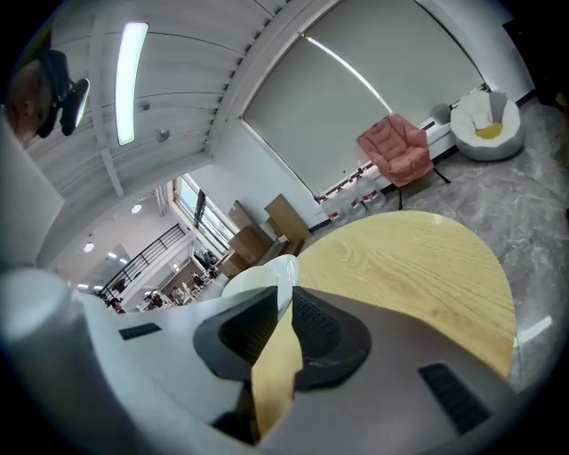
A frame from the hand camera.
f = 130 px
Comparing the spot at (278, 129) and the spot at (290, 227), the smaller distance from the camera belongs to the spot at (278, 129).
The distance from the camera to the spot at (369, 139) is 1.3 m.
From where the picture was taken, the spot at (282, 184) is about 2.3 m away.
Along the camera's viewing axis, the spot at (231, 142) is 2.3 m out.
From the lens, the spot at (219, 133) is about 2.2 m away.
A string stretched from the spot at (231, 142) to the spot at (278, 129) would measure 1.0 m.
The distance from the spot at (290, 227) to the spot at (282, 184) is 0.9 m.
